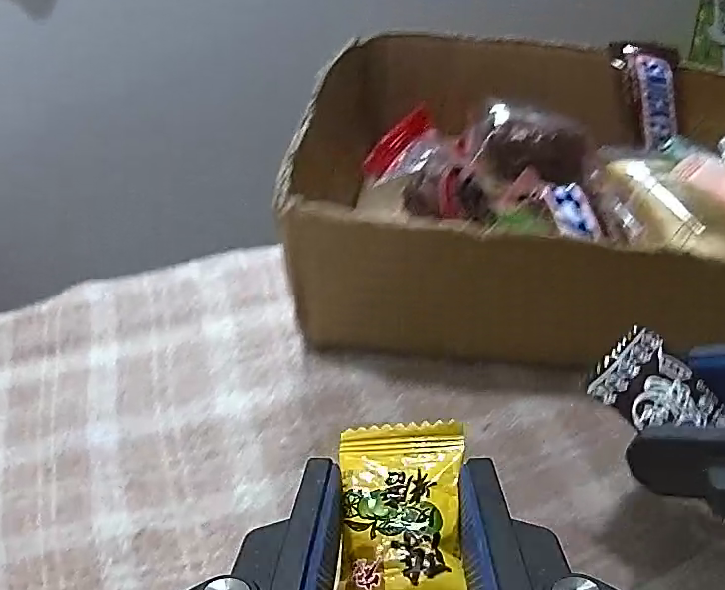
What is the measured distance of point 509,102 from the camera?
0.296 m

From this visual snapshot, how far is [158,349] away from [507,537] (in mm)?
173

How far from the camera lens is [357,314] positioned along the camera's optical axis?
0.208 metres

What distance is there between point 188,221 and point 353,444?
24.73 inches

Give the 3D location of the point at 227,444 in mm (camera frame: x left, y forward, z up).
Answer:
(45, 197, -49)

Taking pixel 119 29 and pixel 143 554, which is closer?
pixel 143 554

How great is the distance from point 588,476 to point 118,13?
587mm

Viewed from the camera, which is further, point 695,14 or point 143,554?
point 695,14

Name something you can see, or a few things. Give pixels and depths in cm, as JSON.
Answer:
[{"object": "white wall", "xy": [65, 77], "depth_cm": 55.5}, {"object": "black packet", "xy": [656, 392], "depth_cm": 13.2}, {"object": "cardboard box", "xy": [512, 295], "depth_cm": 19.0}, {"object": "checked tablecloth", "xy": [15, 455], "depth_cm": 19.3}, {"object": "yellow candy packet", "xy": [403, 526], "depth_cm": 11.5}]

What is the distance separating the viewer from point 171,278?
26.1 cm

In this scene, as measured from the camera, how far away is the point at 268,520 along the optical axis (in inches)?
6.91

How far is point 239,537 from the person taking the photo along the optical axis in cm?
17.1

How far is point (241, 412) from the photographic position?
206 mm

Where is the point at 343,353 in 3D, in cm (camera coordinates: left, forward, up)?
(0.7, 22.5, -2.2)

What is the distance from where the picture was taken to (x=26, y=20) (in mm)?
502

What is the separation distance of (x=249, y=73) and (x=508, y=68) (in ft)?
1.318

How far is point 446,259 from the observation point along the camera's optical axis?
18.3cm

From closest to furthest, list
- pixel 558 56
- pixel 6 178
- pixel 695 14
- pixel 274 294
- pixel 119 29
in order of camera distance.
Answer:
pixel 274 294 → pixel 558 56 → pixel 119 29 → pixel 6 178 → pixel 695 14
